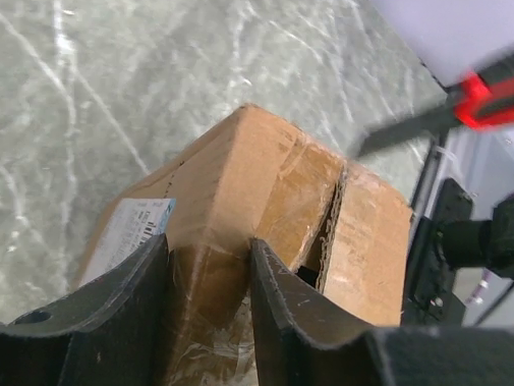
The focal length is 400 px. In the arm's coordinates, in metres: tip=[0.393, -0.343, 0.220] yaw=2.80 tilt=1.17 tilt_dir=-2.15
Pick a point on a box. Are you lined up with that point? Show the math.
Box: pixel (255, 178)
Spot straight below the gripper: (207, 246)
Error right in the picture: about 0.012 m
Error up in the picture: about 0.024 m
Picture right, in the arm's axes = (cos(yaw), sin(yaw)) = (cos(2.80), sin(2.80)) = (-0.942, 0.335)
Picture up, in the arm's axes = (-sin(yaw), cos(yaw)) = (-0.335, -0.942)
Move = error right * picture right + error up * picture up = 0.012 * (-0.942, 0.335) + 0.024 * (-0.335, -0.942) = (-0.019, -0.019) m
Target = tip + move = (0.393, -0.343) + (-0.019, -0.019) = (0.374, -0.362) m
Distance to move = sqrt((-0.019)^2 + (-0.019)^2) = 0.027 m
Lined up (within 0.02 m)? 0.027 >= 0.02, so no
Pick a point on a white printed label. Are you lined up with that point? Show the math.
White printed label: pixel (137, 219)
Spot straight below the gripper: (207, 246)
Error right in the picture: about -0.008 m
Error up in the picture: about 0.020 m
Picture right, in the arm's axes = (cos(yaw), sin(yaw)) = (cos(2.80), sin(2.80)) = (-0.942, 0.335)
Picture up, in the arm's axes = (-sin(yaw), cos(yaw)) = (-0.335, -0.942)
Move = error right * picture right + error up * picture up = -0.008 * (-0.942, 0.335) + 0.020 * (-0.335, -0.942) = (0.001, -0.022) m
Target = tip + move = (0.393, -0.343) + (0.001, -0.022) = (0.394, -0.365) m
Distance to move = sqrt(0.001^2 + (-0.022)^2) = 0.022 m
Lined up (within 0.02 m)? 0.022 >= 0.02, so no
